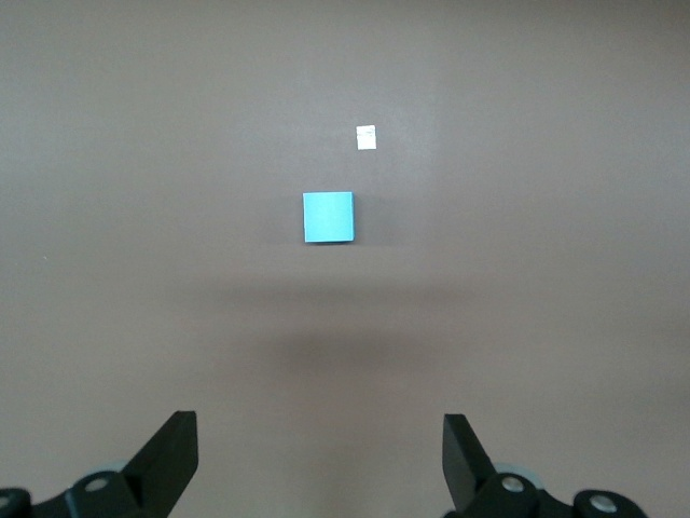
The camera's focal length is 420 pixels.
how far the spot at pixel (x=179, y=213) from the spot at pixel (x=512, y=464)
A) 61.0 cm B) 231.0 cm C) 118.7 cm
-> A
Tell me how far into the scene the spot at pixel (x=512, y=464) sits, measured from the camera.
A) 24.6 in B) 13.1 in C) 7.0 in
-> A
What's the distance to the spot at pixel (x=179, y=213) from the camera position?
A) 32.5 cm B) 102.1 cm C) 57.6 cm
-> C
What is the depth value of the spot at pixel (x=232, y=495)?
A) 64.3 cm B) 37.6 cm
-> A
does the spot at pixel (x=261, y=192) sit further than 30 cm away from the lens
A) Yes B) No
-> A
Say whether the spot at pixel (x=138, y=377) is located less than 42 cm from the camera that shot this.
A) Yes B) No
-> B
